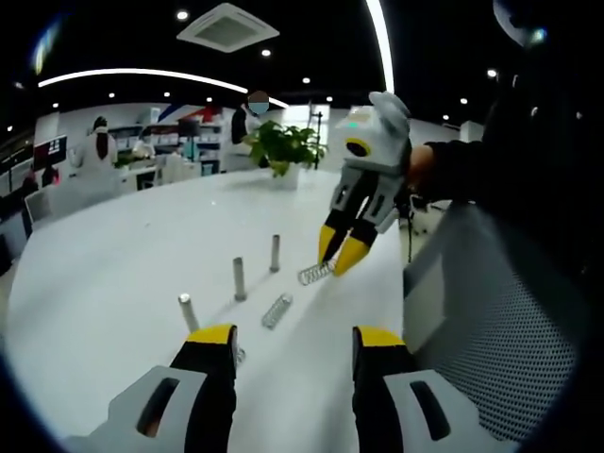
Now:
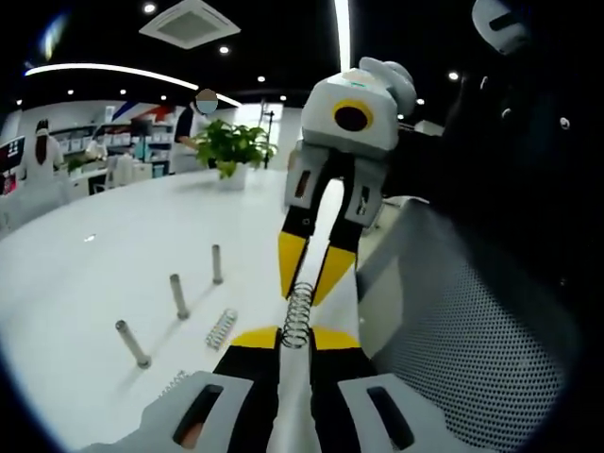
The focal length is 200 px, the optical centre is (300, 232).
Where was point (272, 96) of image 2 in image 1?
[318, 97]
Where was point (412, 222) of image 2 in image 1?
[455, 223]
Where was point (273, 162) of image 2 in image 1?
[324, 162]
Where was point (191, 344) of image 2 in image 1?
[246, 323]
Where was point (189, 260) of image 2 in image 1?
[246, 250]
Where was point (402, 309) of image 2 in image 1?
[445, 303]
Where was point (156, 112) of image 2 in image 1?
[202, 114]
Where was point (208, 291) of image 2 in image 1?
[264, 277]
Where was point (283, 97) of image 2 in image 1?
[329, 98]
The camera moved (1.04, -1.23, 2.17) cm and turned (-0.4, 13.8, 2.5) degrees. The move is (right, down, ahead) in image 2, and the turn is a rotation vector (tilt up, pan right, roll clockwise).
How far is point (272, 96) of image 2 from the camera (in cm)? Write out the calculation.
In image 1: (318, 97)
Lens distortion: too large to triangulate
Estimated depth ≈ 424.0 cm
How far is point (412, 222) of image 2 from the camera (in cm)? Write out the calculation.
In image 1: (455, 223)
Lens distortion: too large to triangulate
Estimated depth ≈ 26.0 cm
